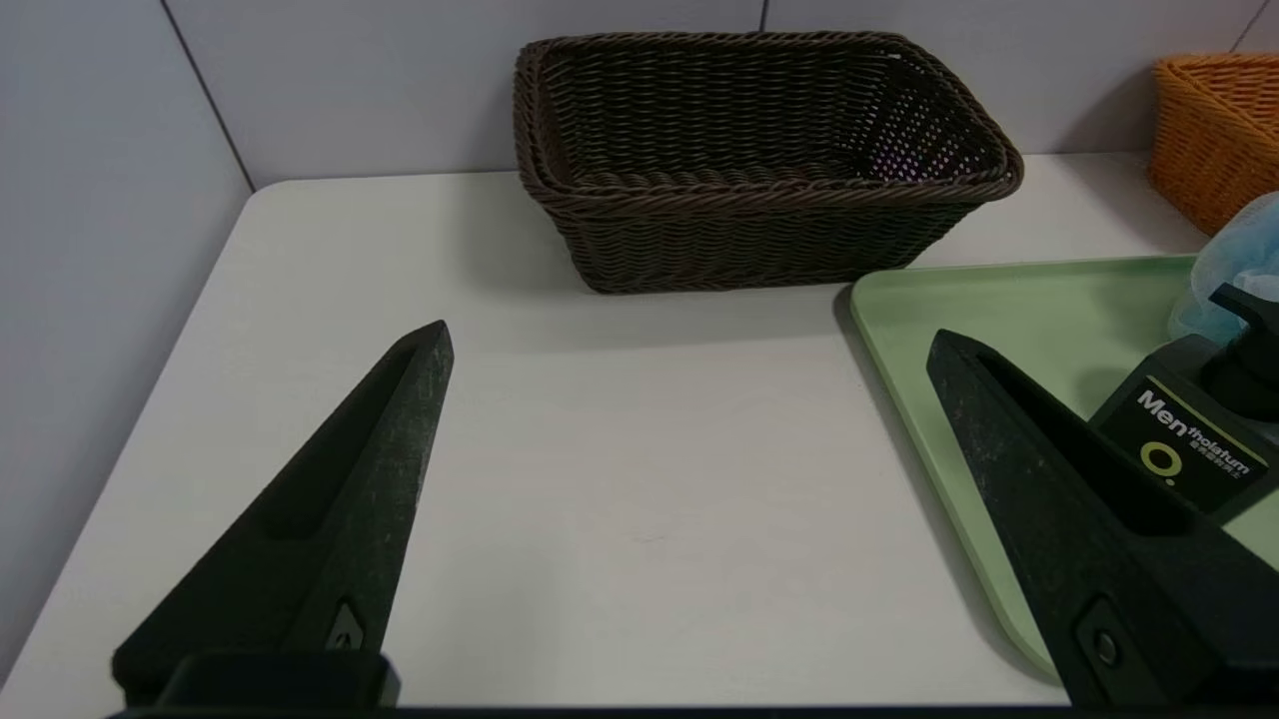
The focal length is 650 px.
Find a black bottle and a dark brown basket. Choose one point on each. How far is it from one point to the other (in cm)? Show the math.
Black bottle: at (1187, 415), depth ≈ 25.9 cm
Dark brown basket: at (761, 158), depth ≈ 52.3 cm
Difference in the image plane ≈ 22.5 cm
Depth difference = 52.3 - 25.9 = 26.4 cm
Total distance = √(difference in the image plane² + depth difference²) = √(22.5² + 26.4²) = 34.7 cm
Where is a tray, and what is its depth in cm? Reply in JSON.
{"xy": [1067, 316], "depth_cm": 43.1}
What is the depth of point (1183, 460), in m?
0.27
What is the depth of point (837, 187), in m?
0.36
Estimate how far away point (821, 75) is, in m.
0.49
